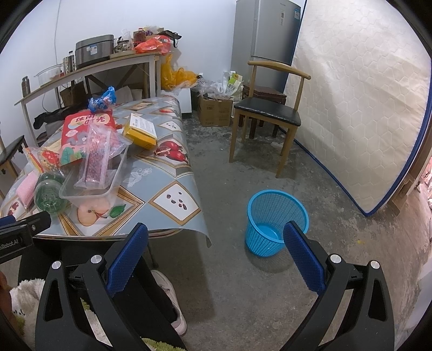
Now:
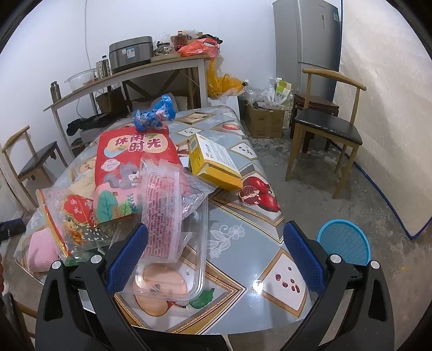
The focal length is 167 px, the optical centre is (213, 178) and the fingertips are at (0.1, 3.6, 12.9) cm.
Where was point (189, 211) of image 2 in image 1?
[114, 154]
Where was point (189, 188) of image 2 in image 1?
[116, 141]
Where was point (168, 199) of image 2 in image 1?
[102, 146]
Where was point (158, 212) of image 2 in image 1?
[95, 152]
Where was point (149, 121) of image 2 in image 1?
[98, 105]
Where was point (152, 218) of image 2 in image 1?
[91, 156]
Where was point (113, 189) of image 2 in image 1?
[72, 146]
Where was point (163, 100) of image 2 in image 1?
[109, 90]
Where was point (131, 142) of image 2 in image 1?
[86, 119]
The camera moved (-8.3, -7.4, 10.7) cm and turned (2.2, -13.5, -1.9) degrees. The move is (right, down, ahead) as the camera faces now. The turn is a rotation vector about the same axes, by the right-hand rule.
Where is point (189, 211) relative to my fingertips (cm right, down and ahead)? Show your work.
Same point in image 1: (114, 154)
Lens distortion: too large to triangulate
Estimated depth ≈ 18.3 cm
Right of the camera ≈ -2.8 cm
Down from the camera ≈ 3.7 cm
Offset = (right, down, depth) − fingertips = (-2.8, 3.7, 18.3) − (0.1, 3.6, 12.9) = (-2.9, 0.1, 5.4) cm
Between the fingers? no
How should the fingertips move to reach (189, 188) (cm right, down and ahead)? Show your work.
Same point in image 1: (116, 141)
Lens distortion: too large to triangulate
Estimated depth ≈ 19.3 cm
Right of the camera = (x − centre x) × depth ÷ focal length = (189 − 213) × 19.3 ÷ 167 = -2.8 cm
Down from the camera = (y − centre y) × depth ÷ focal length = (188 − 178) × 19.3 ÷ 167 = 1.2 cm
Offset = (right, down, depth) − fingertips = (-2.8, 1.2, 19.3) − (0.1, 3.6, 12.9) = (-2.9, -2.4, 6.4) cm
Between the fingers? no
